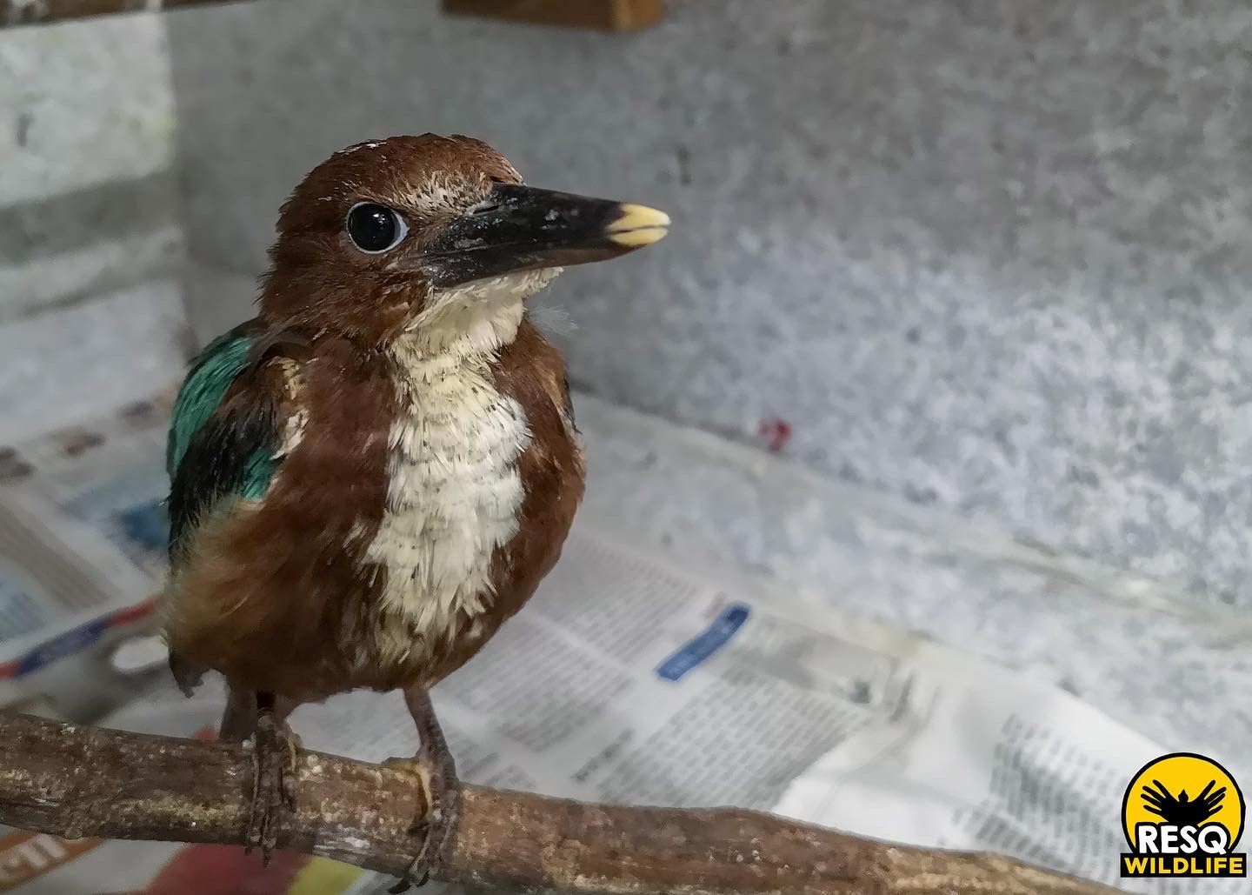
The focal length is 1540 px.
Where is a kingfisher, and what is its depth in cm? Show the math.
Location: (380, 447)
Edge pixels: (248, 848), (474, 140)
Apparent size = √((474 - 248)² + (848 - 140)²) = 743 px
Actual size ≈ 14.5 cm
Depth = focal length × actual size / apparent size = 1540 × 14.5 / 743 = 30.1 cm
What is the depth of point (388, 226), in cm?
29.8
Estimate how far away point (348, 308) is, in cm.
30.0
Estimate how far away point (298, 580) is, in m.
0.299
